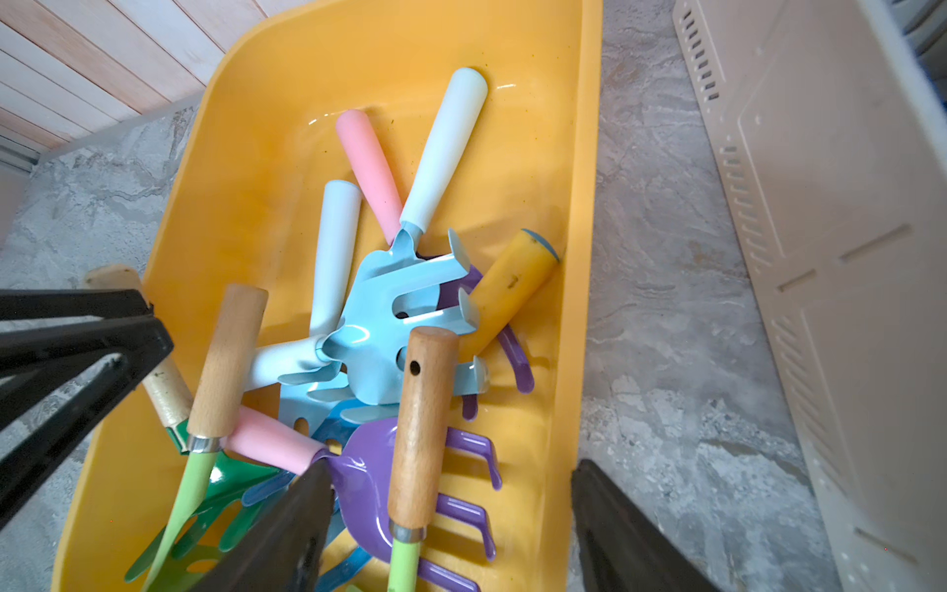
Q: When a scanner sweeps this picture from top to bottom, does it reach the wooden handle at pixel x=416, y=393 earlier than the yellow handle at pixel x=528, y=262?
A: No
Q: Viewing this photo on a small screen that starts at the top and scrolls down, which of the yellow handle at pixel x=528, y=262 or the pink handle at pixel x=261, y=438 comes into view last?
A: The pink handle
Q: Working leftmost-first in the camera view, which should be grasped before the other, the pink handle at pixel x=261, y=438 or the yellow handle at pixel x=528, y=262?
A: The pink handle
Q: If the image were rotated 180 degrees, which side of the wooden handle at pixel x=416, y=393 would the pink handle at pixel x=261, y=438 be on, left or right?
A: Right
